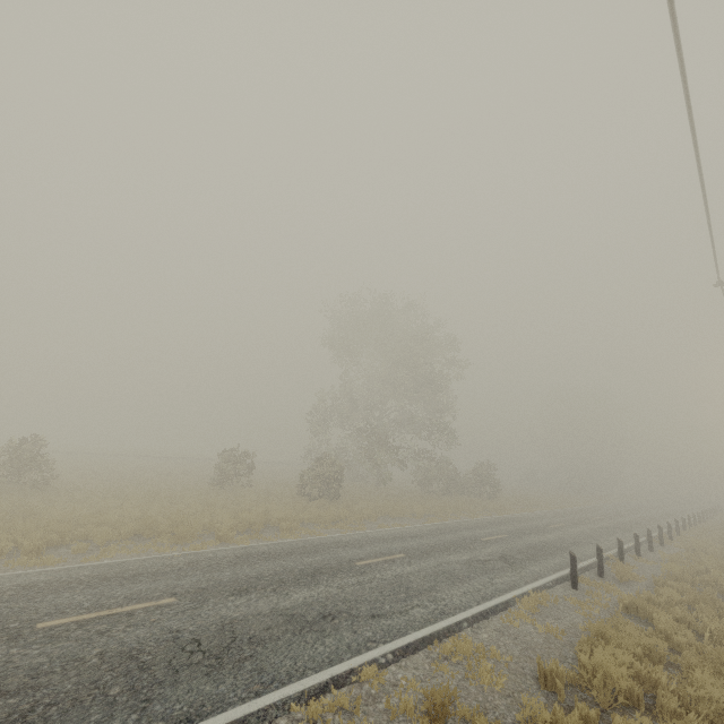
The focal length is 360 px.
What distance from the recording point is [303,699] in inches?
207

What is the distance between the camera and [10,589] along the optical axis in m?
7.53

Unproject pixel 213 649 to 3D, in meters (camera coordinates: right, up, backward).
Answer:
(-2.48, -4.79, -6.03)

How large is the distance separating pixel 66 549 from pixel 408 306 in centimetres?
3008

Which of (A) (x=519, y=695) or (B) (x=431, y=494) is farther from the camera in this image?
(B) (x=431, y=494)

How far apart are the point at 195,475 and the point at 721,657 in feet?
110

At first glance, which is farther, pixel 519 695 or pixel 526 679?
pixel 526 679

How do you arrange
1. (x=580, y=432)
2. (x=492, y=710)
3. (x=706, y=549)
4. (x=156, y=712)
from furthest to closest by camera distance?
(x=580, y=432), (x=706, y=549), (x=492, y=710), (x=156, y=712)

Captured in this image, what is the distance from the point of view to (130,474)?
28.1m

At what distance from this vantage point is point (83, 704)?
4.63 meters

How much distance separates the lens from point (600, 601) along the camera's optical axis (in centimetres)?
1046

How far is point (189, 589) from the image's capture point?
8156 mm

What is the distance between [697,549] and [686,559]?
245 centimetres

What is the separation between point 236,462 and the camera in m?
24.6

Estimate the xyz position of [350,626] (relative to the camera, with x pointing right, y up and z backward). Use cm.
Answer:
(-24, -531, -728)

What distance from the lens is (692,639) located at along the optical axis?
8.10 m

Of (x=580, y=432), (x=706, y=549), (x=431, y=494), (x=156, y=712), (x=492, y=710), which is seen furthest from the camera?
(x=580, y=432)

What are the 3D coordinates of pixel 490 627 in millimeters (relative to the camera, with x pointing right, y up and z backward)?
(2904, -6000, -8188)

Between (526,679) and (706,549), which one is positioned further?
(706,549)

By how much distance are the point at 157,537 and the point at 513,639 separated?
11.8m

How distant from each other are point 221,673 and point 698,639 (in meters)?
10.8

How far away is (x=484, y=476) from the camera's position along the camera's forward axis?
3316 cm
